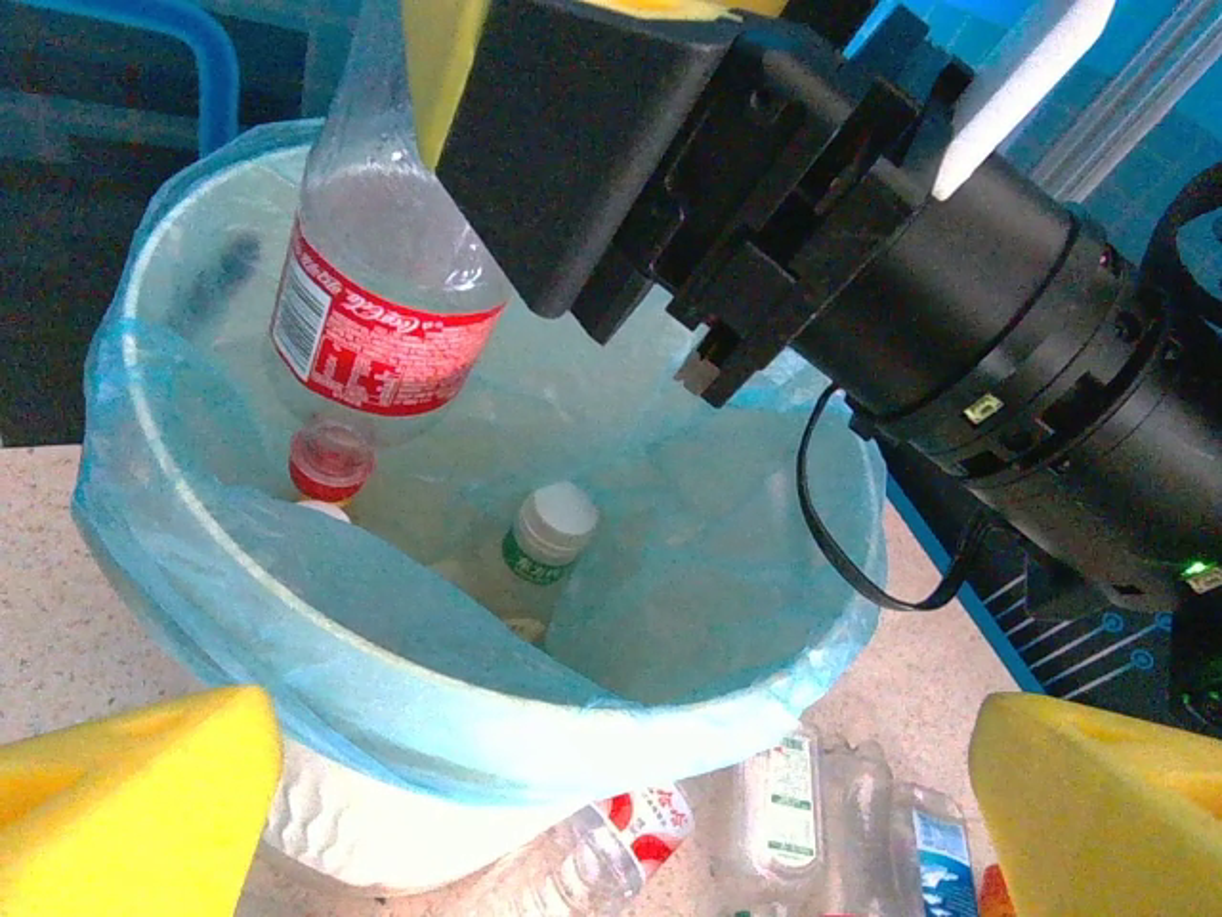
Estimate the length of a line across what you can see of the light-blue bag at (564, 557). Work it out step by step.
Actual size ≈ 22.4 cm
Edge pixels: (100, 330), (828, 687)
Size in the image = √((828 − 100)² + (687 − 330)²) = 811 px
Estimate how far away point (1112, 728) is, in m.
0.08
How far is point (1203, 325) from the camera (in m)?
0.15
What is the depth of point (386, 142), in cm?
17.3
